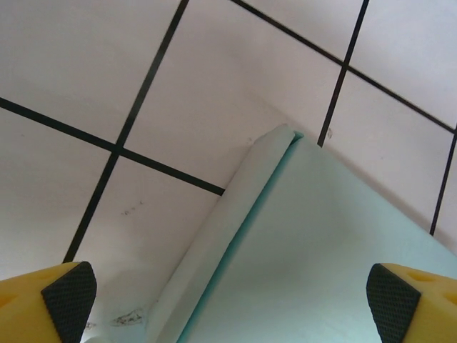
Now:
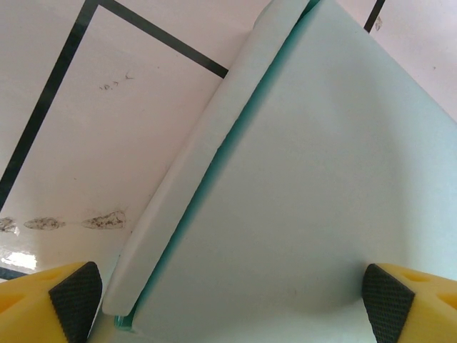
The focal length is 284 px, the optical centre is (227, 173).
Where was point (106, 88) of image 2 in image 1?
[126, 213]
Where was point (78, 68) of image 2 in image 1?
[105, 202]
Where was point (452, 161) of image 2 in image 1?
[396, 244]
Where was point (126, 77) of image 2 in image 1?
[141, 203]
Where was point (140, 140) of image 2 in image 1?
[153, 249]
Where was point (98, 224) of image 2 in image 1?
[122, 322]
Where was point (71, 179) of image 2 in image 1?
[100, 286]
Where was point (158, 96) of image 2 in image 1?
[165, 214]
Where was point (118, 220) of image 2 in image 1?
[138, 316]
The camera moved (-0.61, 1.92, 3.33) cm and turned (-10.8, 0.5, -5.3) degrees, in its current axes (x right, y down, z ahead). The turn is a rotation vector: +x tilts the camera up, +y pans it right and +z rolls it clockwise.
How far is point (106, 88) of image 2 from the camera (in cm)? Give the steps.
In image 1: (126, 213)
Lens distortion: small
Corrected for the turn = (126, 213) rotated by (10.8, -0.5, 5.3) degrees = (123, 150)
Parallax in y = 150 - 88 = 62 px
Pixels from centre = 150 - 173 = -23 px
Depth = (focal length * move down - pixels from centre * move ahead) / parallax = (284 * 1.92 - (-23) * 3.33) / 62 = (545.28 - (-76.59)) / 62 = 621.87 / 62 = 10.0 cm
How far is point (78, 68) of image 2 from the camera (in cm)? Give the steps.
In image 1: (105, 202)
Lens distortion: small
Corrected for the turn = (105, 202) rotated by (10.8, -0.5, 5.3) degrees = (102, 137)
Parallax in y = 137 - 68 = 69 px
Pixels from centre = 137 - 173 = -36 px
Depth = (focal length * move down - pixels from centre * move ahead) / parallax = (284 * 1.92 - (-36) * 3.33) / 69 = (545.28 - (-119.88)) / 69 = 665.16 / 69 = 9.6 cm
